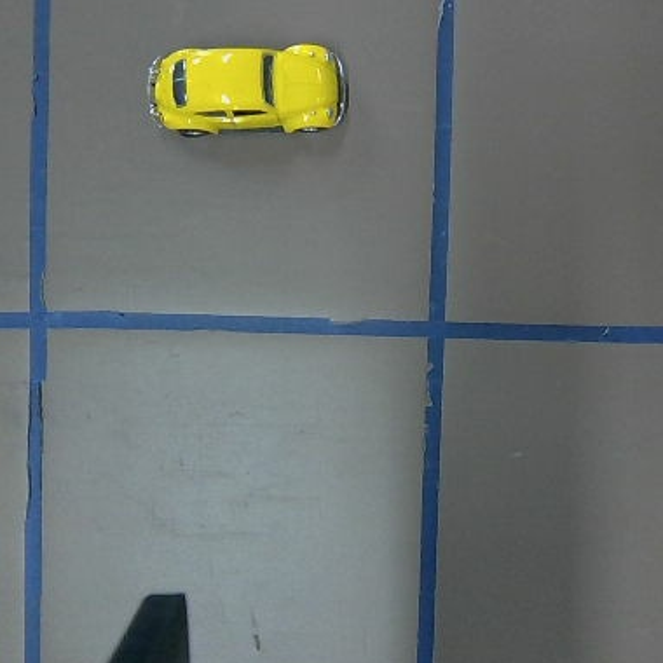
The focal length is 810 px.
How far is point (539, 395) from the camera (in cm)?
48.7
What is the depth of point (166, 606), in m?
0.140
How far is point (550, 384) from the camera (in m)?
0.487
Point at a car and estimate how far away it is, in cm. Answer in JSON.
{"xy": [205, 89], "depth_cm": 44.9}
